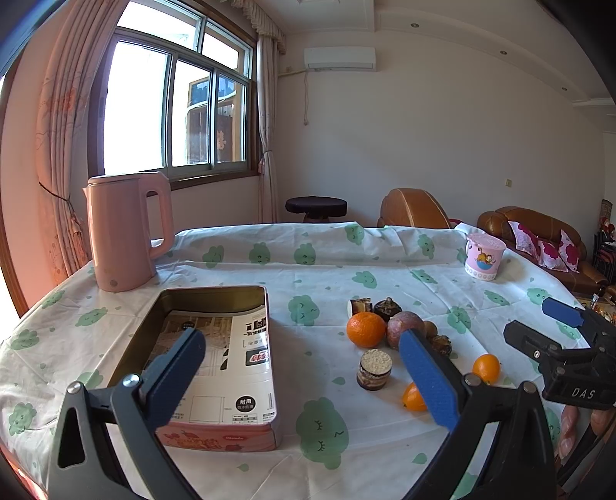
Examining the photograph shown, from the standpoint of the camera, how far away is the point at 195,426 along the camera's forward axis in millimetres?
119

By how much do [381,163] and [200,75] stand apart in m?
1.977

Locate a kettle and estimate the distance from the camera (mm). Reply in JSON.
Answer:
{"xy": [127, 231], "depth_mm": 338}

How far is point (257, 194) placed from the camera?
7.749 feet

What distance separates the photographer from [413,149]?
2.119 metres

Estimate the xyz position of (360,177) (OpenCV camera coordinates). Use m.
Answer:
(0.643, -0.940, 2.391)

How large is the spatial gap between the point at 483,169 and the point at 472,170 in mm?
162

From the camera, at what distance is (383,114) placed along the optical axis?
6.722 feet

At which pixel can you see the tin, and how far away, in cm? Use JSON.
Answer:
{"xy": [216, 358], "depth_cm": 23.7}

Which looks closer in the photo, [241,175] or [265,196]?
[241,175]

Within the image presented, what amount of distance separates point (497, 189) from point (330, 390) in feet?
9.963

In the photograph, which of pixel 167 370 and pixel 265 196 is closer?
pixel 167 370

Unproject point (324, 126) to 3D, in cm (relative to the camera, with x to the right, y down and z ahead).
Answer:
(25.4, -150.1, 225.9)

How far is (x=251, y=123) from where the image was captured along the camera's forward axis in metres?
2.066

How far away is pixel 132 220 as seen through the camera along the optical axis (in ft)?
1.118

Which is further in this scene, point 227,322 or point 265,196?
point 265,196

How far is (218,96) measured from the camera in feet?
4.995

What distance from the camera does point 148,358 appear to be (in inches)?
8.59

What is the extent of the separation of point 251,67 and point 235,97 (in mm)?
426
